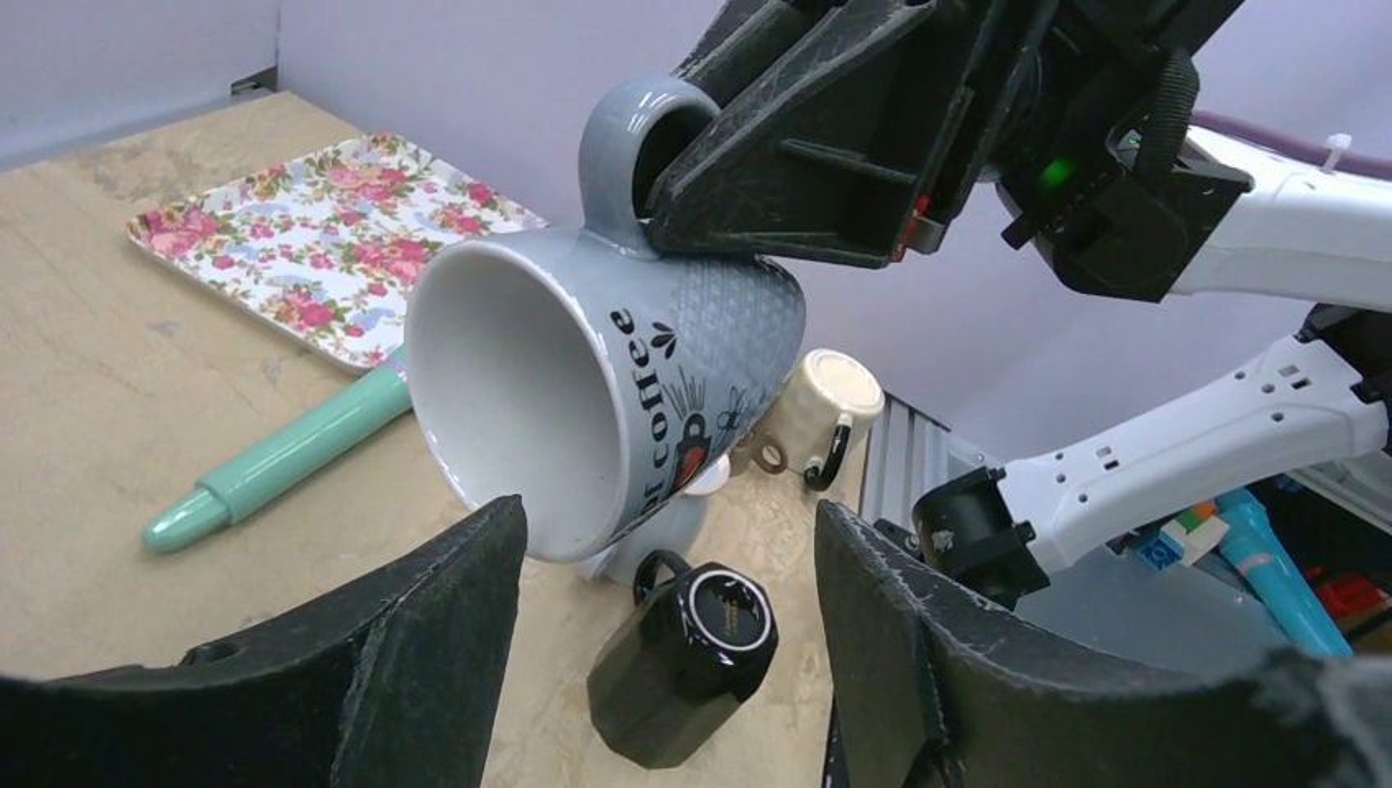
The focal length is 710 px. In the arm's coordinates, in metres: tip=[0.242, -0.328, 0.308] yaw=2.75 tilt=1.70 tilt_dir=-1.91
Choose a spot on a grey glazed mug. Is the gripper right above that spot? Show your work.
Grey glazed mug: pixel (601, 353)
Spot straight below the gripper: (668, 515)
Offset right in the image ≈ -0.025 m
Offset up in the image ≈ 0.000 m
Image right, in the arm's axes = (cos(yaw), sin(yaw)) = (cos(2.75), sin(2.75)) = (-0.924, 0.382)
Image up, in the arm's axes = (-sin(yaw), cos(yaw)) = (-0.382, -0.924)
Move = offset right × image right + offset up × image up = -0.025 × (-0.924, 0.382) + 0.000 × (-0.382, -0.924) = (0.023, -0.010) m
Target = tip + move = (0.242, -0.328) + (0.023, -0.010) = (0.265, -0.338) m
Distance to move = √(0.023² + (-0.010)²) = 0.025 m
Lined up (within 0.02 m)? 0.025 ≥ 0.02, so no
